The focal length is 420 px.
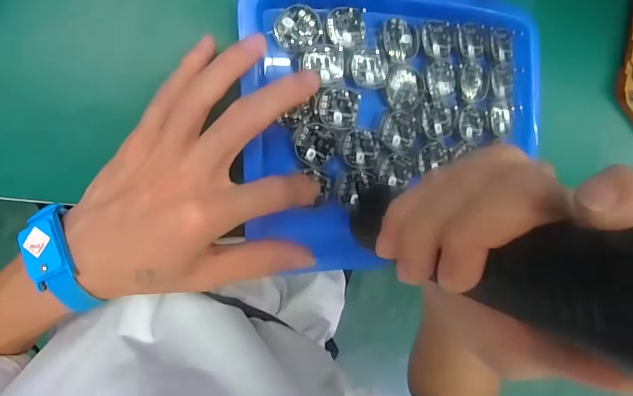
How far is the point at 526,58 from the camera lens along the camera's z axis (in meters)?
0.271

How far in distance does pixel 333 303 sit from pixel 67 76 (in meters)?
0.394

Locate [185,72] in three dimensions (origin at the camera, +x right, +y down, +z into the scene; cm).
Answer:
(-6.6, -6.5, 20.3)

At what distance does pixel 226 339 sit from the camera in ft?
0.950

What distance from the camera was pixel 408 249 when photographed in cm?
15.2

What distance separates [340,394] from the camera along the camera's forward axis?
297 mm

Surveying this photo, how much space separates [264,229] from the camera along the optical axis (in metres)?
0.250

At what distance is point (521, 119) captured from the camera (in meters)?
0.282

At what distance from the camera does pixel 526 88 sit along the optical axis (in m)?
0.276

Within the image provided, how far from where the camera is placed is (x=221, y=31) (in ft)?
0.757

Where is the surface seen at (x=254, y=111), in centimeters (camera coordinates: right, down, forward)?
(-2.8, -4.1, 19.4)

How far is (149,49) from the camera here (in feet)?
0.722

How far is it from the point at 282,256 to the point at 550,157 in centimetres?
21.8

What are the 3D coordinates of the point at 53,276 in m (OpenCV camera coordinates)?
(-0.138, 0.043, 0.190)
